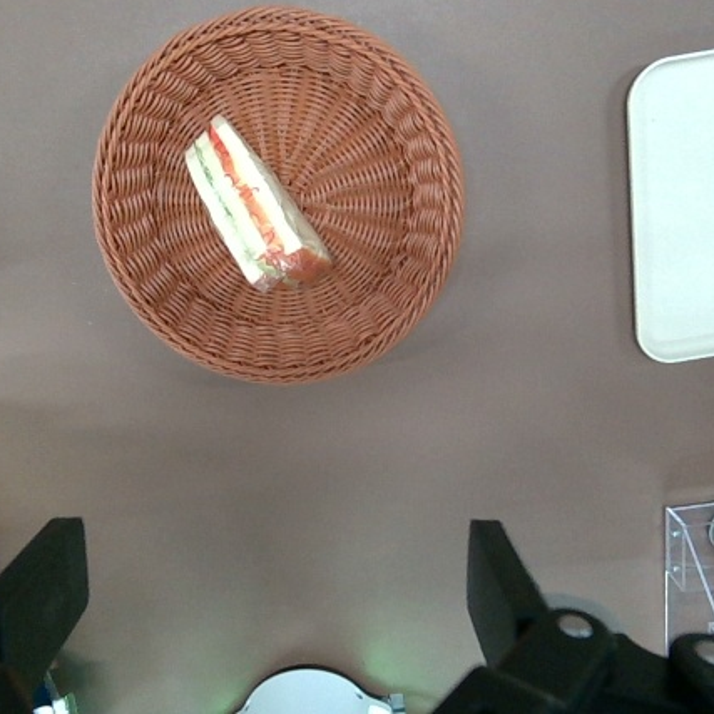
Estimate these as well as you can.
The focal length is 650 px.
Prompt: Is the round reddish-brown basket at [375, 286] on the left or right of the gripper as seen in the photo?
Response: Right.

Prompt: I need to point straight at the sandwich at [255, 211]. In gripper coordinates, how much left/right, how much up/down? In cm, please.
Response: Left 4.0 cm, up 7.9 cm.

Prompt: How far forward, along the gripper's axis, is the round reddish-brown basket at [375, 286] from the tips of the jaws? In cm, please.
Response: 41.2 cm.

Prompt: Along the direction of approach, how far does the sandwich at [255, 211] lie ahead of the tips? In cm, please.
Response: 31.9 cm.

